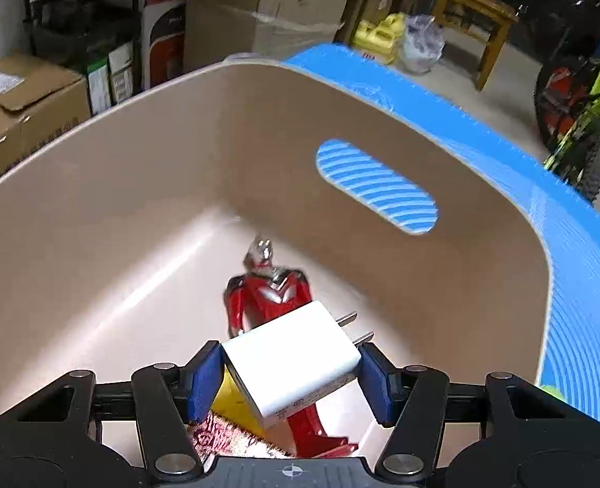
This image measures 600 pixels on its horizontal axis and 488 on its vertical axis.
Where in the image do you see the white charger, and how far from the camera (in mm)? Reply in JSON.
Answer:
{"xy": [292, 364], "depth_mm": 130}

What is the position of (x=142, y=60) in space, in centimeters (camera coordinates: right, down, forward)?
(-43.2, -51.5, 92.8)

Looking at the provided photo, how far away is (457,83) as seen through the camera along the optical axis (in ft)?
5.444

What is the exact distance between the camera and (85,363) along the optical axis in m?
0.194

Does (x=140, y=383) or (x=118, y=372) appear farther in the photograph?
(x=118, y=372)

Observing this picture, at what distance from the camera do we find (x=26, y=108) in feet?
2.108

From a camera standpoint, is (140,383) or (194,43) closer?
(140,383)

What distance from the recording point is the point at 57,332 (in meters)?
0.185

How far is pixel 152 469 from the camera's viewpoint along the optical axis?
5.3cm

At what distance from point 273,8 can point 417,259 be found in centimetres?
79.4

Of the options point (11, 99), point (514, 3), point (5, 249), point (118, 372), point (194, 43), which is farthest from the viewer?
point (514, 3)

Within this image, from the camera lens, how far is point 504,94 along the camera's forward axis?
1.751 metres

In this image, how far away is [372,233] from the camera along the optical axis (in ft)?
0.794

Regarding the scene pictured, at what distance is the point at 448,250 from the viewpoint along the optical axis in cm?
21.5

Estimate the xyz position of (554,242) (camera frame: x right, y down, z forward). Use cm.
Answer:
(28.0, -0.5, 36.1)

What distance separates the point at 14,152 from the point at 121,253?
27.35 inches

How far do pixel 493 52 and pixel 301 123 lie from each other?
5.982 ft

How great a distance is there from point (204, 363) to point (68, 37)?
0.958 meters
